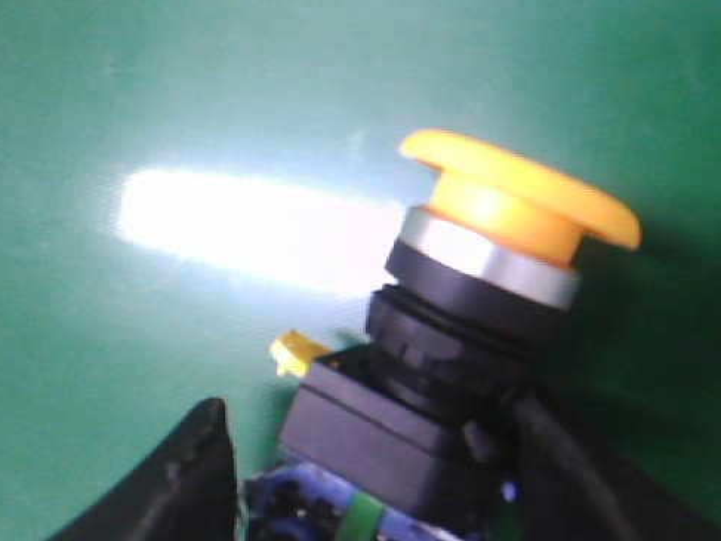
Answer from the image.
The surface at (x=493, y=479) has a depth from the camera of 10.3 cm.
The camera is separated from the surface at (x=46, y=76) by 15.8 cm.
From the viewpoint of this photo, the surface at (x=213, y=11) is 15.1 cm away.
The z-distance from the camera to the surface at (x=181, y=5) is 15.2 cm.
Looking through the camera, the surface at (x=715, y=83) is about 13.1 cm away.
